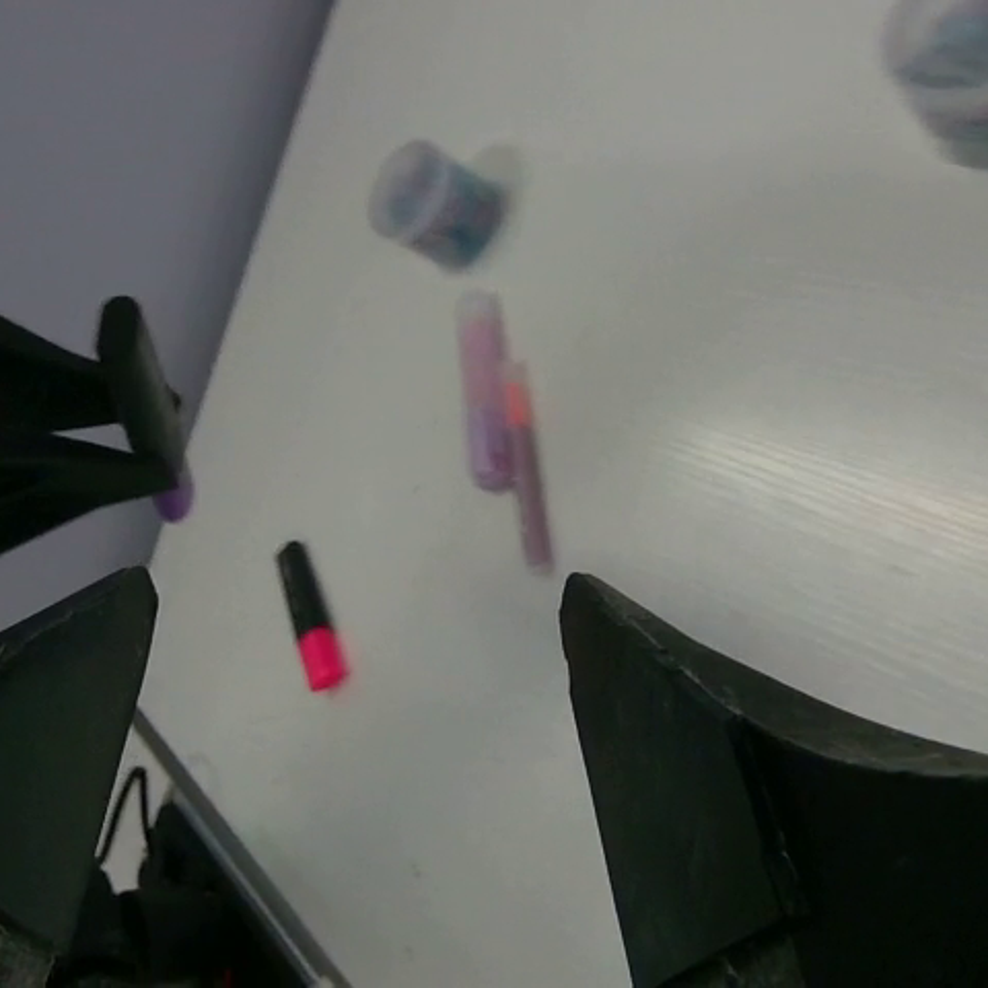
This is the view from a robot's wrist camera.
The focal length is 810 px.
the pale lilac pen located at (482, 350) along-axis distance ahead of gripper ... 0.272 metres.
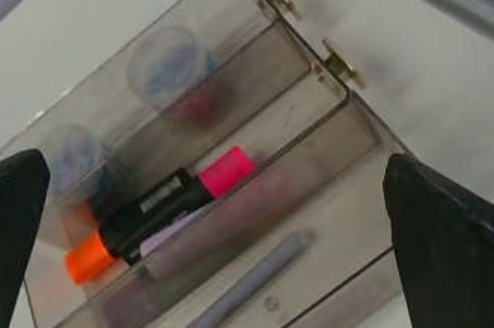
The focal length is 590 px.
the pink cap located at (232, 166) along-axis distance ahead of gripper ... 0.125 metres.
